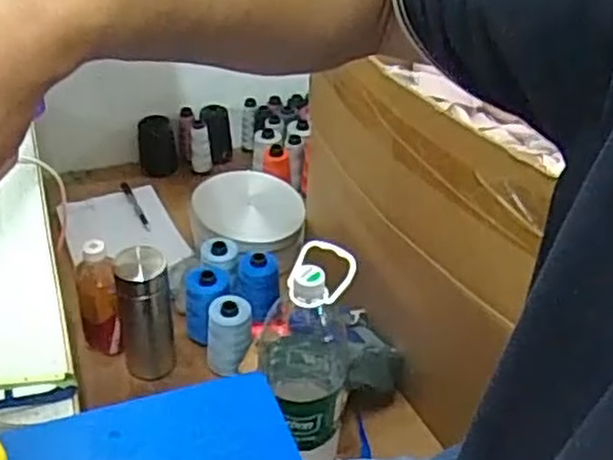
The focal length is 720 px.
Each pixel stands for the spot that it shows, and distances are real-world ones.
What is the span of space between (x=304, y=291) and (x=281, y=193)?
55.0cm

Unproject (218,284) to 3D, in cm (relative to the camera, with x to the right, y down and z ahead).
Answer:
(-13.0, 8.1, 106.6)

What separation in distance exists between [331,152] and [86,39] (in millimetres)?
715

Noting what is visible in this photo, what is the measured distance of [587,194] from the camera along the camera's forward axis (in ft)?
0.970

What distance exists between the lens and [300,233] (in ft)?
3.962

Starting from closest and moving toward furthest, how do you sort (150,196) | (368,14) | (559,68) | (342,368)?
(559,68), (368,14), (342,368), (150,196)

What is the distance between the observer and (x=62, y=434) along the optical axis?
47.6 cm

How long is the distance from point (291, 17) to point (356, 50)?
0.069 meters

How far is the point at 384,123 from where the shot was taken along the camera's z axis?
2.663 ft

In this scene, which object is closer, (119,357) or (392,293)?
(392,293)

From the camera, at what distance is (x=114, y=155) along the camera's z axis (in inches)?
59.30

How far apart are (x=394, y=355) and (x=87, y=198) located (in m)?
0.743

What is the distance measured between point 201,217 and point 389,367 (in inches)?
16.02

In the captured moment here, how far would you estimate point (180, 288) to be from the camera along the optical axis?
3.858 ft

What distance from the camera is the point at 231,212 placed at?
121.0cm

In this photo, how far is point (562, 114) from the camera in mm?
325

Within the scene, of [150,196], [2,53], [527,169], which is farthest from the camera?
[150,196]

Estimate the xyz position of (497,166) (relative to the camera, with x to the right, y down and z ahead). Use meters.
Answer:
(0.185, -0.061, 0.701)

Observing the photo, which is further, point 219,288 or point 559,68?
point 219,288

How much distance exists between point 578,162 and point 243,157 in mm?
1248

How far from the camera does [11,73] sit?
0.250m

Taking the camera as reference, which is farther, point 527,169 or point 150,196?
point 150,196

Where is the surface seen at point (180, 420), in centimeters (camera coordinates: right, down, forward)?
(-8.6, 13.0, 49.3)
